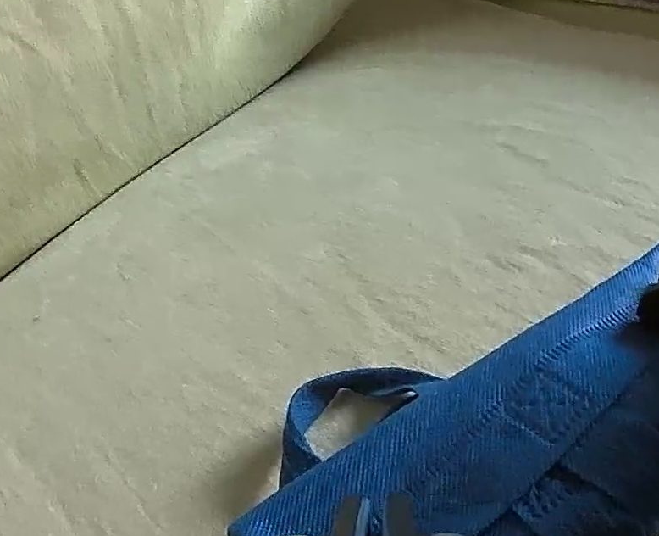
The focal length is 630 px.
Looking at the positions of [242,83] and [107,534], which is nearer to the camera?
[107,534]

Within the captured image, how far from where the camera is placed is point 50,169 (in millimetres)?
420

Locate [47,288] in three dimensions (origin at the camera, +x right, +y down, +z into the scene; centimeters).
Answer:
(-18.7, 0.8, 39.1)

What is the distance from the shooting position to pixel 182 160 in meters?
0.466

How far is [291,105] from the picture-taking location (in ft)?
1.575

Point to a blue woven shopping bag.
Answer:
[513, 426]

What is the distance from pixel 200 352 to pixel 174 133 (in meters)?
0.246

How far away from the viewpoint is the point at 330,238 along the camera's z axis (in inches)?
12.89

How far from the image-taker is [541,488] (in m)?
0.153

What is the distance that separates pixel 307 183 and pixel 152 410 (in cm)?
17.2

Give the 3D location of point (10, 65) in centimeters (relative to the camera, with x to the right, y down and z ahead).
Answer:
(-21.5, -14.3, 37.3)

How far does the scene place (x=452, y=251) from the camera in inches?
11.56

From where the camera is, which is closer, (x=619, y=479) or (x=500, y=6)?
(x=619, y=479)

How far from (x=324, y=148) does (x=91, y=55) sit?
0.590 feet

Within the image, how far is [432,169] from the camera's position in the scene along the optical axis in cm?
35.3

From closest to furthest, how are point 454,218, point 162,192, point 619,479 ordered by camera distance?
point 619,479 < point 454,218 < point 162,192

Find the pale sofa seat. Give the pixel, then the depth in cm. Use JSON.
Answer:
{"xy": [217, 256], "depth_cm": 34.5}

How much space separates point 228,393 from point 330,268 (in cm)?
8.4

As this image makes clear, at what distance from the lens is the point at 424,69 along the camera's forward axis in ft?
1.541
